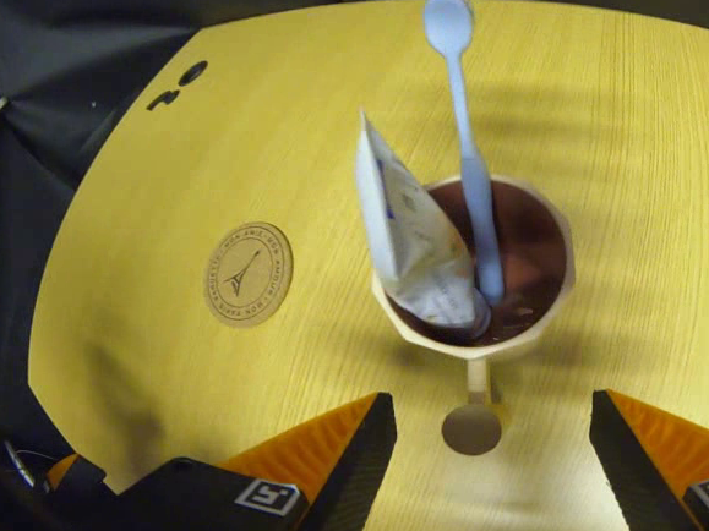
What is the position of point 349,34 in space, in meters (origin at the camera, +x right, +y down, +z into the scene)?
(-0.026, -0.283, 0.371)

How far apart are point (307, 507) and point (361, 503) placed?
1.17 inches

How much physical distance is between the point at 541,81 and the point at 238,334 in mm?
329

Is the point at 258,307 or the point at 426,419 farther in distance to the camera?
the point at 258,307

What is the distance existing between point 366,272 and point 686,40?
0.37 meters

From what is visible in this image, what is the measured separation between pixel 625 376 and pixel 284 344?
0.727ft

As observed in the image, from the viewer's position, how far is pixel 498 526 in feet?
0.59

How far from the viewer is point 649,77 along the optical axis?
0.706 ft

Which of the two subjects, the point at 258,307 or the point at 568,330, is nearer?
the point at 568,330

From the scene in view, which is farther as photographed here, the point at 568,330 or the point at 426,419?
the point at 426,419

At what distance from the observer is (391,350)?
0.794 feet

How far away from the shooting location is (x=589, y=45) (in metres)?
0.25

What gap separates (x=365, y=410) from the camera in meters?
0.14

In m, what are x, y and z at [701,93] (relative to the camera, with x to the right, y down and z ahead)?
(0.262, -0.156, 0.191)

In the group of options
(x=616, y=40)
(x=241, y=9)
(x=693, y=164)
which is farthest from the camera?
(x=241, y=9)

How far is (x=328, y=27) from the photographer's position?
393 millimetres

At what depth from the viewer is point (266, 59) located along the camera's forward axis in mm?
418

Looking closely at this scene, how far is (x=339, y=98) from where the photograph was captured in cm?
33.6

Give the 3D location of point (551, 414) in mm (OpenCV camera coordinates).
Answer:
(103, 99, 189)

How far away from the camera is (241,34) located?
1.560 feet

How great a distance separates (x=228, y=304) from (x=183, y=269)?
76 mm

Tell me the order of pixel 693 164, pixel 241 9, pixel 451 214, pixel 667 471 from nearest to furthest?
pixel 667 471 → pixel 451 214 → pixel 693 164 → pixel 241 9

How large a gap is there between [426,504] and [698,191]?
0.964 feet
